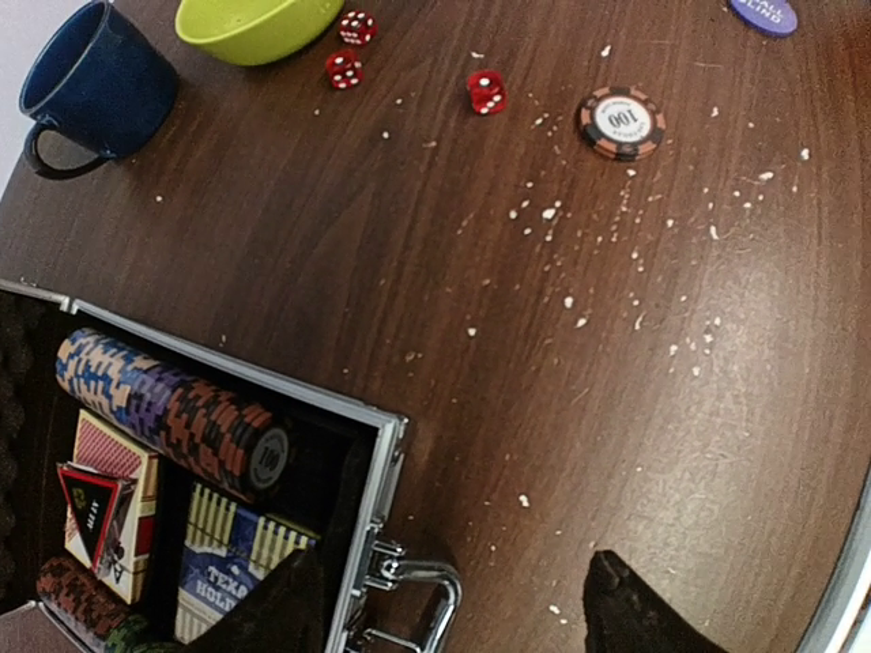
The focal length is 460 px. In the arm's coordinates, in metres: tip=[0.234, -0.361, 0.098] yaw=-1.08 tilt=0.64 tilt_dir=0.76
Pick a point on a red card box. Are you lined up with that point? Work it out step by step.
Red card box: pixel (116, 468)
Going straight down, the gripper lands at: (493, 511)
Offset right in the image ≈ -0.186 m
Offset up in the image ≈ 0.004 m
Image right, in the arm's axes = (cos(yaw), sin(yaw)) = (cos(-1.08), sin(-1.08)) = (0.471, -0.882)
Image up, in the arm's axes = (-sin(yaw), cos(yaw)) = (0.882, 0.471)
Move = offset right × image right + offset up × image up = -0.186 × (0.471, -0.882) + 0.004 × (0.882, 0.471) = (-0.084, 0.166) m
Target = tip + move = (0.234, -0.361) + (-0.084, 0.166) = (0.150, -0.195) m
Distance to move = √((-0.084)² + 0.166²) = 0.186 m
Lined up (within 0.02 m)? 0.186 ≥ 0.02, so no
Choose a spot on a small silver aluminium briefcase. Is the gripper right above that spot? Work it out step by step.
Small silver aluminium briefcase: pixel (379, 448)
Going straight down, the gripper lands at: (493, 511)
Offset right in the image ≈ -0.037 m
Offset up in the image ≈ 0.027 m
Image right, in the arm's axes = (cos(yaw), sin(yaw)) = (cos(-1.08), sin(-1.08)) = (0.471, -0.882)
Image up, in the arm's axes = (-sin(yaw), cos(yaw)) = (0.882, 0.471)
Move = offset right × image right + offset up × image up = -0.037 × (0.471, -0.882) + 0.027 × (0.882, 0.471) = (0.006, 0.045) m
Target = tip + move = (0.234, -0.361) + (0.006, 0.045) = (0.240, -0.316) m
Distance to move = √(0.006² + 0.045²) = 0.045 m
Lined up (within 0.02 m)? 0.045 ≥ 0.02, so no
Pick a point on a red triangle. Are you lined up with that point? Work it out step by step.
Red triangle: pixel (90, 510)
Going straight down, the gripper lands at: (493, 511)
Offset right in the image ≈ -0.198 m
Offset up in the image ≈ -0.020 m
Image right, in the arm's axes = (cos(yaw), sin(yaw)) = (cos(-1.08), sin(-1.08)) = (0.471, -0.882)
Image up, in the arm's axes = (-sin(yaw), cos(yaw)) = (0.882, 0.471)
Move = offset right × image right + offset up × image up = -0.198 × (0.471, -0.882) + (-0.020) × (0.882, 0.471) = (-0.111, 0.165) m
Target = tip + move = (0.234, -0.361) + (-0.111, 0.165) = (0.123, -0.196) m
Distance to move = √((-0.111)² + 0.165²) = 0.199 m
Lined up (within 0.02 m)? 0.199 ≥ 0.02, so no
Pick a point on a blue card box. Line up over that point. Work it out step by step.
Blue card box: pixel (226, 573)
Going straight down, the gripper lands at: (493, 511)
Offset right in the image ≈ -0.112 m
Offset up in the image ≈ -0.035 m
Image right, in the arm's axes = (cos(yaw), sin(yaw)) = (cos(-1.08), sin(-1.08)) = (0.471, -0.882)
Image up, in the arm's axes = (-sin(yaw), cos(yaw)) = (0.882, 0.471)
Move = offset right × image right + offset up × image up = -0.112 × (0.471, -0.882) + (-0.035) × (0.882, 0.471) = (-0.084, 0.082) m
Target = tip + move = (0.234, -0.361) + (-0.084, 0.082) = (0.150, -0.279) m
Distance to move = √((-0.084)² + 0.082²) = 0.117 m
Lined up before the move (within 0.02 m)? 0.117 ≥ 0.02, so no
